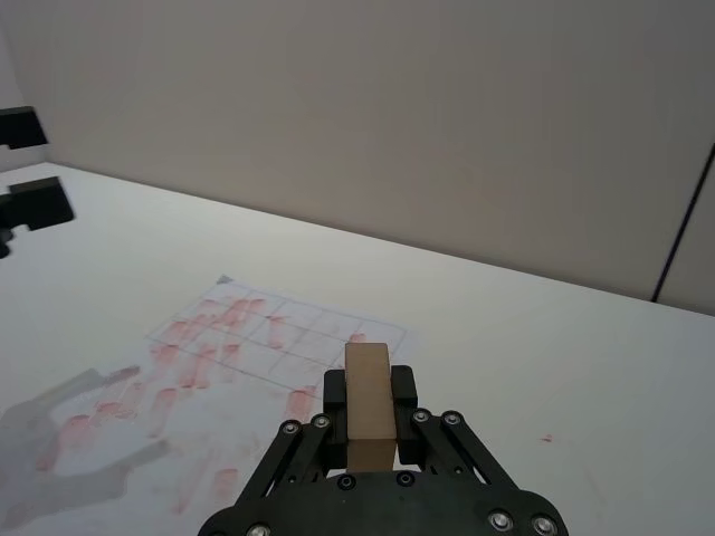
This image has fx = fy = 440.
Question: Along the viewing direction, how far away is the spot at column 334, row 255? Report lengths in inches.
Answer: 18.9 in

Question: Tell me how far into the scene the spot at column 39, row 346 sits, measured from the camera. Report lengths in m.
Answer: 0.338 m

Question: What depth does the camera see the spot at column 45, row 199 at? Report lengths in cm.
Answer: 18.7 cm

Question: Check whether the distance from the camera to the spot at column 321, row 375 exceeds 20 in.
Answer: nope

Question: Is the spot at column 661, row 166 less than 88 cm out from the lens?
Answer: yep

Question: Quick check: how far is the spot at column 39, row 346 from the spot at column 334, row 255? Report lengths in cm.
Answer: 27.3 cm

